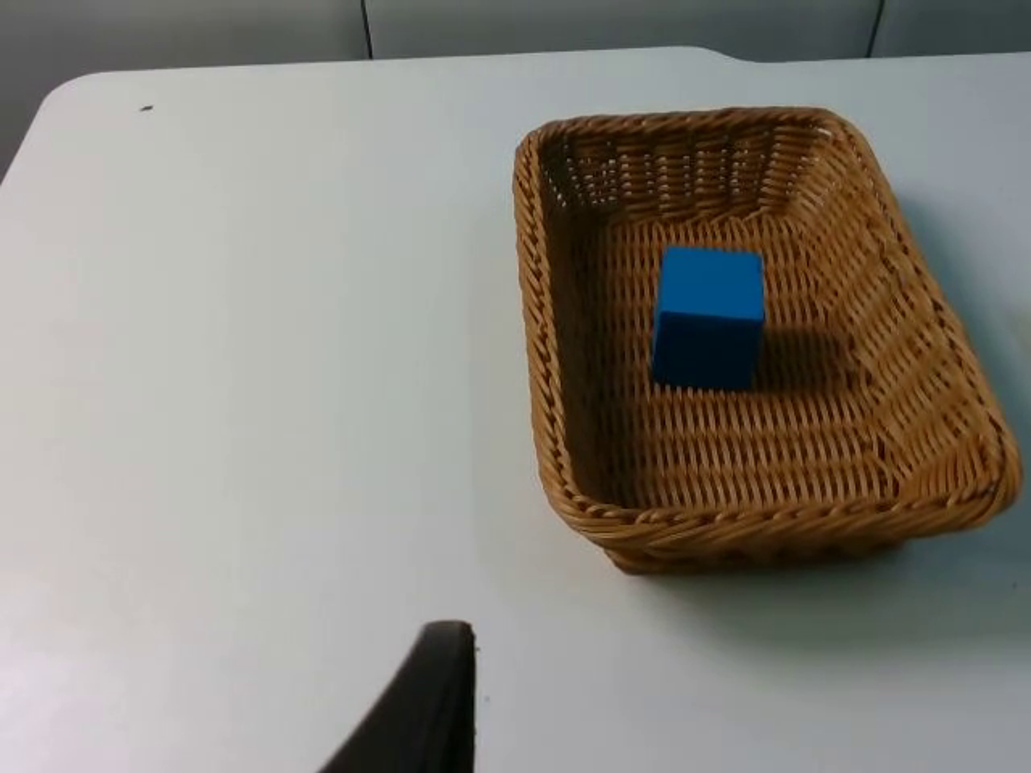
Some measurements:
What's the camera's distance to the basket? Use cm.

about 45.4 cm

Give me the depth of the blue cube. Use cm.

about 47.7 cm

10 cm of clearance, enough for the blue cube? Reply YES or NO.

YES

To pick up the basket, how wide is it across? Use cm.

about 19.9 cm

If I drew a straight line from the blue cube @ [708, 316] to the basket @ [540, 371], how long would it be? Use cm.

about 8.9 cm

